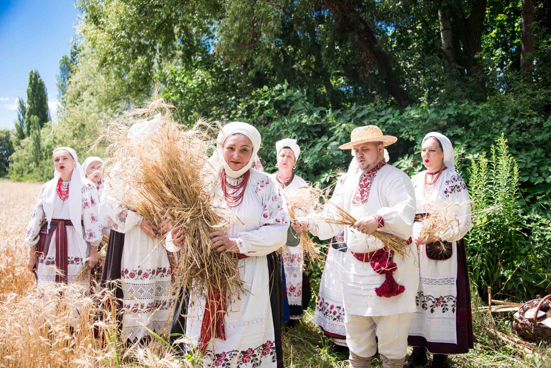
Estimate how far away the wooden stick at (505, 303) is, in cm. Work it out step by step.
Edge pixels: (488, 302), (519, 307)
Actual span ≈ 33.0 cm
Span in the image = sqrt((519 - 488)^2 + (307 - 302)^2) = 31 px
Focal length ≈ 410 px
Distance = focal length * actual span / span in the image = 410 * 33.0 / 31 = 436.5 cm
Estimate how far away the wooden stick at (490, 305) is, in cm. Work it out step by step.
Edge pixels: (489, 286), (490, 319)
Actual span ≈ 35.5 cm
Span in the image = sqrt((490 - 489)^2 + (319 - 286)^2) = 33 px
Distance = focal length * actual span / span in the image = 410 * 35.5 / 33 = 441.1 cm
